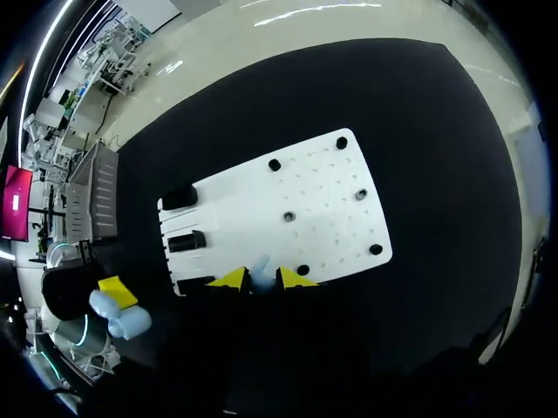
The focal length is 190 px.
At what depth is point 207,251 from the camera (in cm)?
22.4

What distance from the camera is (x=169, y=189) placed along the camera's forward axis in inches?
10.35

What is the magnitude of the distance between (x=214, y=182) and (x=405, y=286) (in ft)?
0.895

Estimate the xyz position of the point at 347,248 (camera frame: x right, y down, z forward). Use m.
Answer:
(0.082, 0.047, 0.177)

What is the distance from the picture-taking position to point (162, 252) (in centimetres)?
25.4

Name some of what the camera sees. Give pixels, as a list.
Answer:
- small pale earbud [260, 274]
- case [122, 317]

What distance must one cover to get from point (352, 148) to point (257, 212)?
131 mm

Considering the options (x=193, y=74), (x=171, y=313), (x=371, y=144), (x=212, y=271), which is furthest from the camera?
(x=193, y=74)

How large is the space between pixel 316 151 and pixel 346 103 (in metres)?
0.085

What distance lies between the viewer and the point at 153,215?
0.884 ft

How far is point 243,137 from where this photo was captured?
233 millimetres

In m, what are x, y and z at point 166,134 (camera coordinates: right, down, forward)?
(-0.190, -0.128, 0.287)

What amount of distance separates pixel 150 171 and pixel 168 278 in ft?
0.633

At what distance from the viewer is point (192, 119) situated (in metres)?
0.270

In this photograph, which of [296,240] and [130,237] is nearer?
[296,240]

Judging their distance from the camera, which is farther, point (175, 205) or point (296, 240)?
point (175, 205)

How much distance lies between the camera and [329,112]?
0.667 feet

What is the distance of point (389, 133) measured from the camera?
0.179 metres
